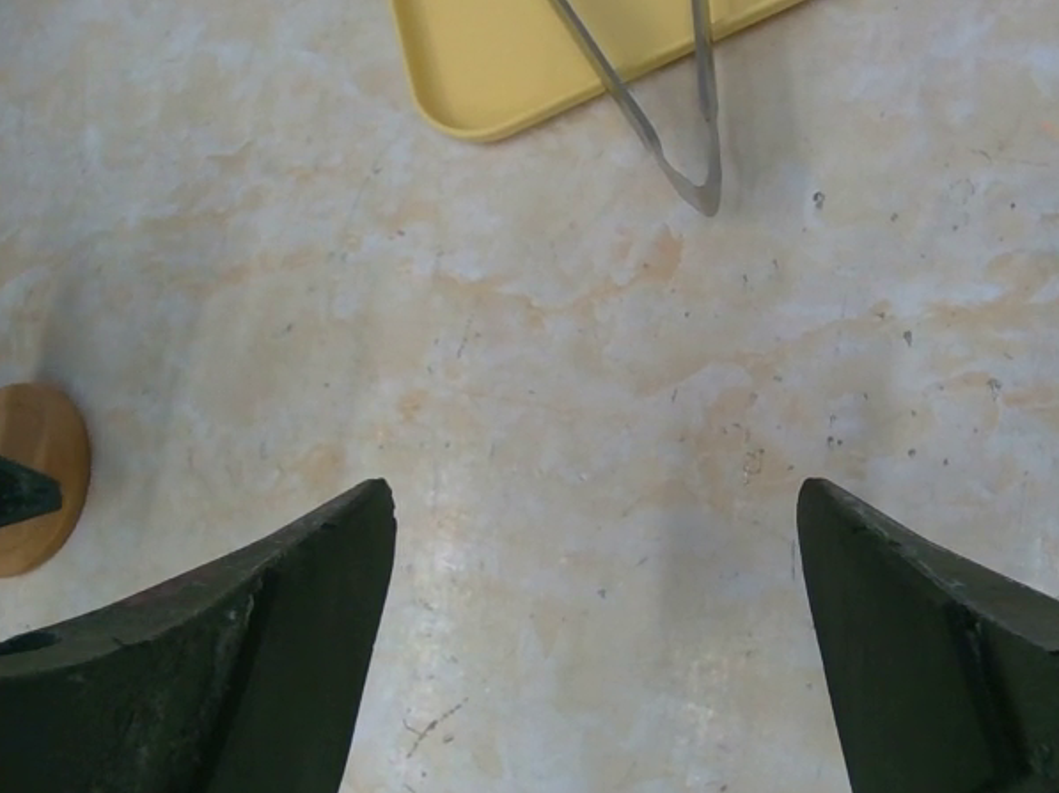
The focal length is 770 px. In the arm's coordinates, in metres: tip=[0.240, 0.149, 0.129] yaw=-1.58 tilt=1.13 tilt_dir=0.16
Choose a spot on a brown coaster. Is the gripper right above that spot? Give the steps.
Brown coaster: at (22, 423)
Going straight down, the gripper lands at: (714, 526)
Offset right in the image ≈ -0.323 m
Offset up in the image ≈ 0.050 m
Image right, in the arm's axes = (cos(yaw), sin(yaw)) = (cos(-1.58), sin(-1.58)) = (-0.009, -1.000)
Image up, in the arm's axes = (-sin(yaw), cos(yaw)) = (1.000, -0.009)
Move = offset right × image right + offset up × image up = -0.323 × (-0.009, -1.000) + 0.050 × (1.000, -0.009) = (0.053, 0.323) m
Goal = tip + move = (0.240, 0.149) + (0.053, 0.323) = (0.293, 0.472) m
Distance to move = √(0.053² + 0.323²) = 0.327 m
Lined up (within 0.02 m)? 0.327 ≥ 0.02, so no
